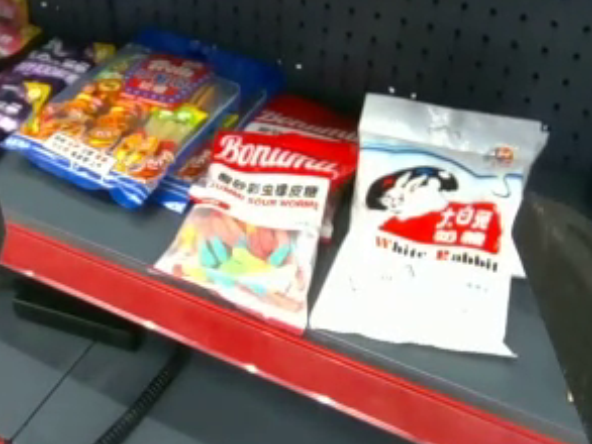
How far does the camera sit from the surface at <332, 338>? roughly 48.9cm
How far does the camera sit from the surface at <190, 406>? roughly 87.5cm
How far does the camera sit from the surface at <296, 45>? roughly 69.0cm
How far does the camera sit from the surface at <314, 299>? roughly 51.0cm
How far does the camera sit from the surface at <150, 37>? roughly 70.9cm
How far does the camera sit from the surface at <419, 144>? roughly 57.6cm
